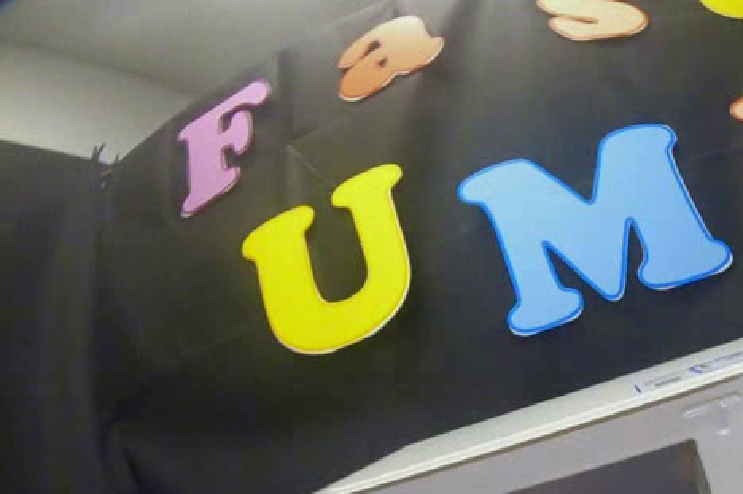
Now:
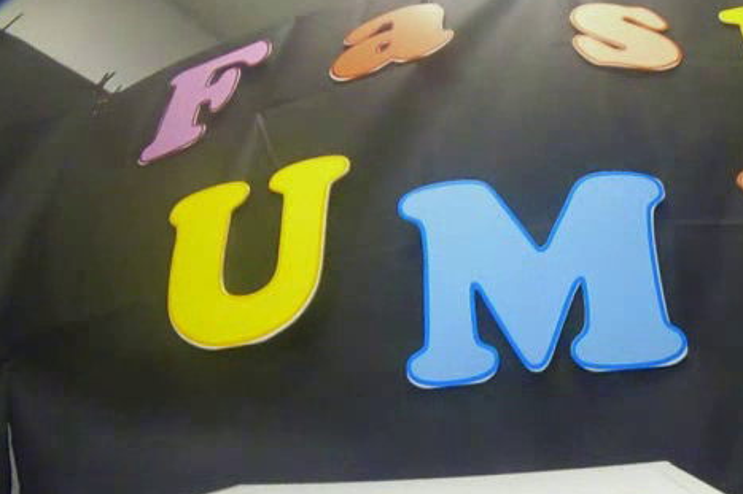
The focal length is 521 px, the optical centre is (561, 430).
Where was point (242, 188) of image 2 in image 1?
[305, 211]
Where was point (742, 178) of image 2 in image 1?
[734, 110]
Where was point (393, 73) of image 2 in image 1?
[403, 84]
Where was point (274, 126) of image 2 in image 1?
[310, 152]
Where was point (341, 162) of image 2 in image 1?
[392, 169]
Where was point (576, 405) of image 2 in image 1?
[655, 320]
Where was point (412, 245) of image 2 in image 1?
[482, 223]
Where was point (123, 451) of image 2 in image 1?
[264, 459]
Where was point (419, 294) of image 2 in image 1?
[500, 261]
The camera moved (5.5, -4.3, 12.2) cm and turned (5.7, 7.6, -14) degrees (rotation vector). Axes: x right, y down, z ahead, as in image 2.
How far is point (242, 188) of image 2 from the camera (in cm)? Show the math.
In image 1: (305, 211)
Lens distortion: too large to triangulate
Depth by eye ≈ 59.2 cm
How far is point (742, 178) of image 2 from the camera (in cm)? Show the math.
In image 1: (734, 110)
Lens distortion: too large to triangulate
Depth by eye ≈ 58.2 cm
